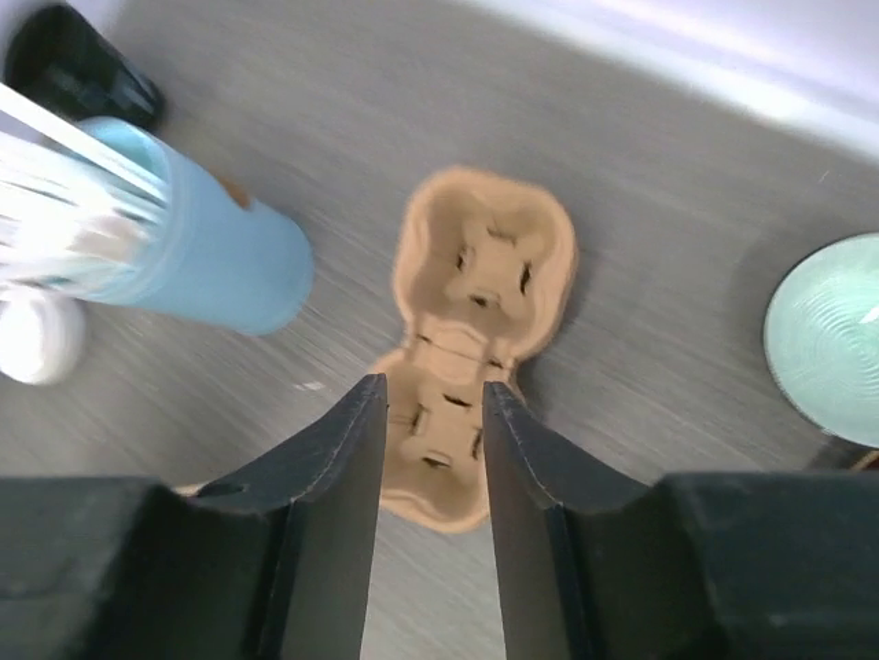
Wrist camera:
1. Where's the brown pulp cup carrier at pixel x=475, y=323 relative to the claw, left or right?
Right for the brown pulp cup carrier at pixel x=475, y=323.
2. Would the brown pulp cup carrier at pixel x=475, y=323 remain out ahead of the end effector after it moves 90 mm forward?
Yes
